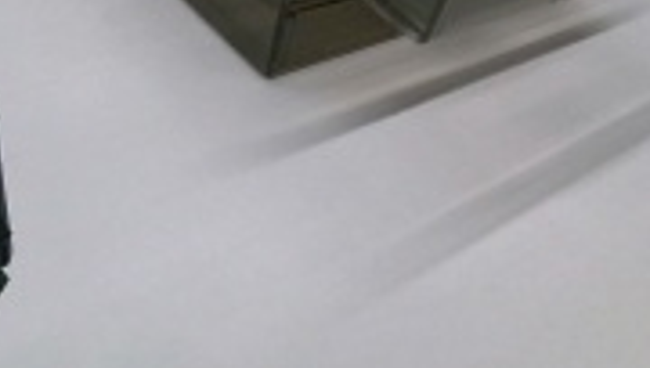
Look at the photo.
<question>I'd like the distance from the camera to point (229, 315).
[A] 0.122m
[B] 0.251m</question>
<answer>[B] 0.251m</answer>
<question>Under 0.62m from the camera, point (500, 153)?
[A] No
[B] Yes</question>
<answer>[B] Yes</answer>
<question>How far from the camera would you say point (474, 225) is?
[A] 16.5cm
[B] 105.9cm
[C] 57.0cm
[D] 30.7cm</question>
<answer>[D] 30.7cm</answer>
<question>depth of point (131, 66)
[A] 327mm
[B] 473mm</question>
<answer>[A] 327mm</answer>
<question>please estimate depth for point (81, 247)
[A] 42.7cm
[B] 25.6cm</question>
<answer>[B] 25.6cm</answer>
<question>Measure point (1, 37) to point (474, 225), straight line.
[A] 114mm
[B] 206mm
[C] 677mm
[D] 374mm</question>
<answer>[B] 206mm</answer>
